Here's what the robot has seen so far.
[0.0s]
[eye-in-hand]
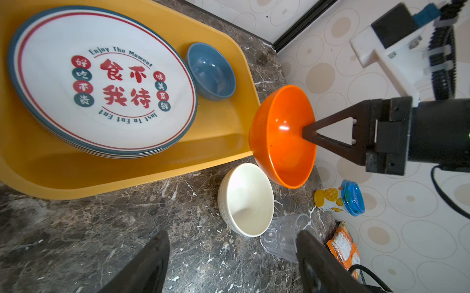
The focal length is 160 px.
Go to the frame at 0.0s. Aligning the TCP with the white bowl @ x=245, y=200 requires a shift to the right.
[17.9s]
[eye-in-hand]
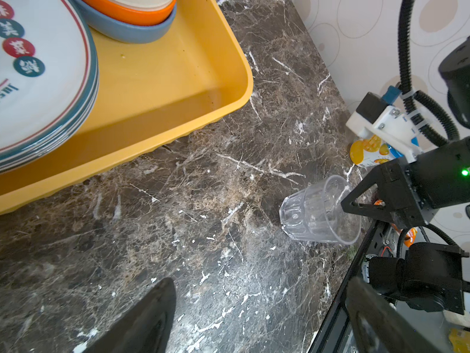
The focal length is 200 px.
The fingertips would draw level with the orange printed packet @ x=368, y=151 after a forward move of 34.5 cm.
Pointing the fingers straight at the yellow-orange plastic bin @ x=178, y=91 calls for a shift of 11.0 cm left and 6.4 cm up.
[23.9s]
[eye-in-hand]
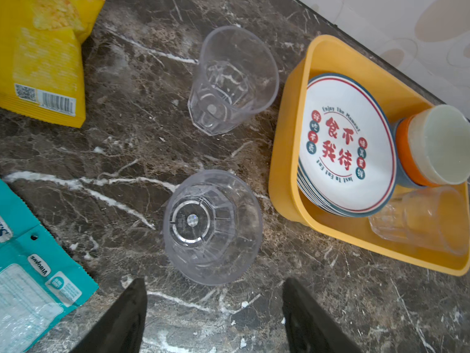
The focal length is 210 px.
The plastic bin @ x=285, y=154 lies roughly 18.2 cm from the fingertips.
